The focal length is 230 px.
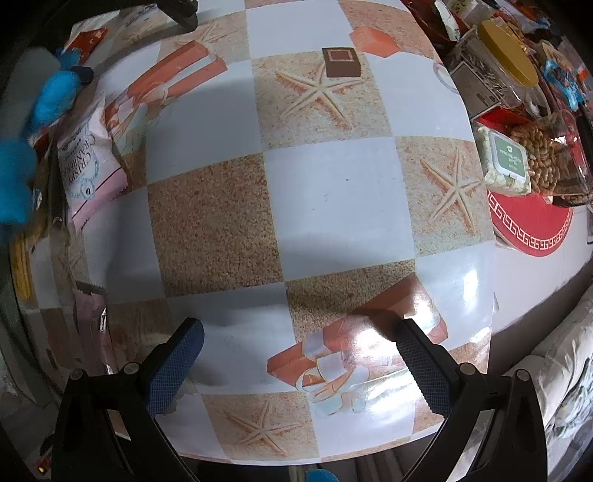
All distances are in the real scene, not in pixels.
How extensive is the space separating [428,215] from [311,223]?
63 millimetres

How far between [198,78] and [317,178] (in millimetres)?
98

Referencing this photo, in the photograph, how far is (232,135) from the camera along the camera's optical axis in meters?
0.103

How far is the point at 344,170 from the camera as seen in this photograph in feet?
0.343

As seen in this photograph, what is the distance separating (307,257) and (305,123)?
6.8 centimetres

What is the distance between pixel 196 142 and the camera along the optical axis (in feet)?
0.337

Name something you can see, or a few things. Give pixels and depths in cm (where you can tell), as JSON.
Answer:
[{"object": "pink cranberry packet", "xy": [88, 163]}, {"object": "bare tabletop", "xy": [326, 193], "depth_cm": 10.6}]

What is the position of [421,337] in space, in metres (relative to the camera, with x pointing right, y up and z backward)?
(0.055, -0.038, -0.088)

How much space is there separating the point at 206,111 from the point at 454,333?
0.197m

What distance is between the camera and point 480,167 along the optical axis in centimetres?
10.3

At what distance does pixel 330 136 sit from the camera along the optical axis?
103 millimetres

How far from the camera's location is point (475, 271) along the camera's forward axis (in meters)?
0.109

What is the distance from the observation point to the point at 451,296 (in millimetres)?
111

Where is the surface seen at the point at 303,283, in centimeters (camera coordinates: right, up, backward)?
(0.2, -1.5, -11.1)

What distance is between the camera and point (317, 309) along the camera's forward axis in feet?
0.367
